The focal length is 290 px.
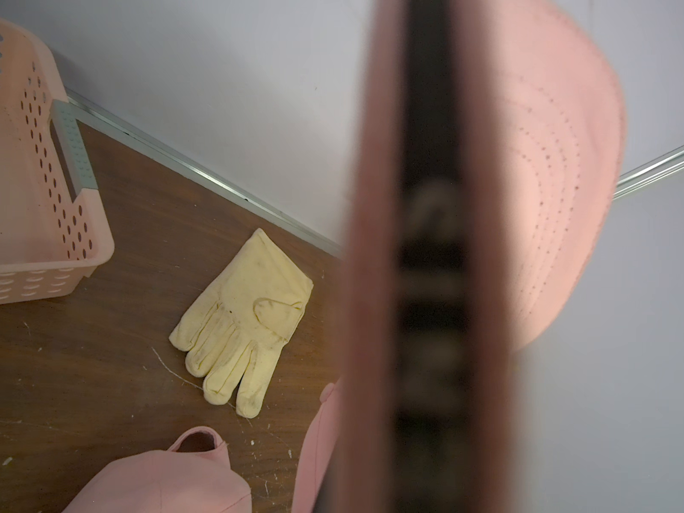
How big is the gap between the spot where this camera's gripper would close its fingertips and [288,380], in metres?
0.351

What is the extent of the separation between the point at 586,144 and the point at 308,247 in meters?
0.512

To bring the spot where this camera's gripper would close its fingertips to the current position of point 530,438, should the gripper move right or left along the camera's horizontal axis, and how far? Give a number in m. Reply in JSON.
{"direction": "right", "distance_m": 0.357}

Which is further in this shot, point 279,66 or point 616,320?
point 616,320

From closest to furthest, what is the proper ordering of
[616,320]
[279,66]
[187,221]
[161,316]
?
[161,316] → [279,66] → [187,221] → [616,320]

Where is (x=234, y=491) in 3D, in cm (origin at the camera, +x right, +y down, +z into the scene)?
(-9.1, 18.7, 23.6)

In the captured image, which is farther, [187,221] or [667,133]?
[667,133]

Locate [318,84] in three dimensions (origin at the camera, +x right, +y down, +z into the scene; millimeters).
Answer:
(-28, -201, 382)

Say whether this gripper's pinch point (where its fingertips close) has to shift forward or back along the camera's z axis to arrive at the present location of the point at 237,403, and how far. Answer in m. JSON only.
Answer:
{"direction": "forward", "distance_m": 0.246}

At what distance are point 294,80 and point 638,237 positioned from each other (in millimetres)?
642

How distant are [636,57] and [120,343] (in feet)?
2.241

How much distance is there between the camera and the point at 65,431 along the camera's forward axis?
237 mm

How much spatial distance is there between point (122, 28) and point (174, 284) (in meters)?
0.255

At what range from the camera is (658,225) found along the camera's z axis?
49.7cm

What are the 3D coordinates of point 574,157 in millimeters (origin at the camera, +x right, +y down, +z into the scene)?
(72, -28, 88)

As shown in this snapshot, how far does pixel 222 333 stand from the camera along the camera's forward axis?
35.9cm

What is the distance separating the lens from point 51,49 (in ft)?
1.101

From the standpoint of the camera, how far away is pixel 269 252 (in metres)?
0.478

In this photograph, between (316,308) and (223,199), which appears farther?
(316,308)

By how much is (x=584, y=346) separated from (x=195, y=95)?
28.83 inches

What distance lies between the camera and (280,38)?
341 millimetres

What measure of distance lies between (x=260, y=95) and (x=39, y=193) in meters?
0.247

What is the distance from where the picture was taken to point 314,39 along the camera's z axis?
13.49 inches

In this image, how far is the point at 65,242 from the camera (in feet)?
0.908

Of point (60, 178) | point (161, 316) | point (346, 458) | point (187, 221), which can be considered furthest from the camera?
point (187, 221)

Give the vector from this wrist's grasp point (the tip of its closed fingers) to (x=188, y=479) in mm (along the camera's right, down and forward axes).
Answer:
(-121, 101, 123)

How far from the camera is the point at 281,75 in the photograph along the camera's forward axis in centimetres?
37.1
